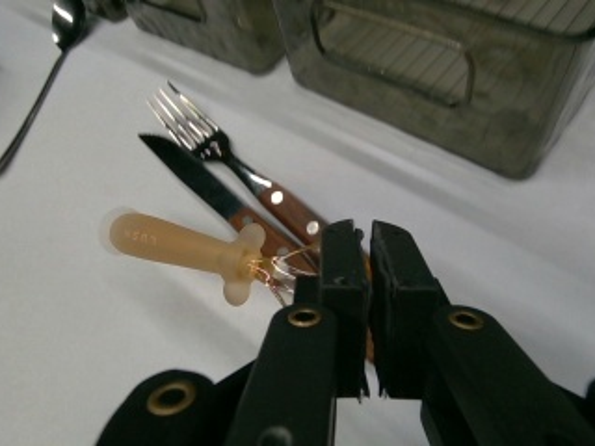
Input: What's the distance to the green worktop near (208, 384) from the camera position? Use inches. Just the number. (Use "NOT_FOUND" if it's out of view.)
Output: NOT_FOUND
Input: The point at (469, 249) — depth? Use inches. Just the number.
Output: 6.8
Input: Using depth, how far is the point at (326, 144) from the point at (400, 201)? Use inches. Just the number.
Output: 2.2
Input: how far is the point at (423, 104) from the worktop near (67, 372) in real life
Use inches. Just the number. (Use "NOT_FOUND" if it's out of view.)
Output: 8.0
Input: Compute the norm of the vector from the point at (160, 184) to the knife near (207, 190). Use inches. Just the number. (Use "NOT_FOUND" if it's out of view.)
Output: 1.3
Input: Where in the image do you see the fork, and how far from the camera (in inches)? (Use "NOT_FOUND" if it's out of view.)
Output: (235, 162), 9.0 in
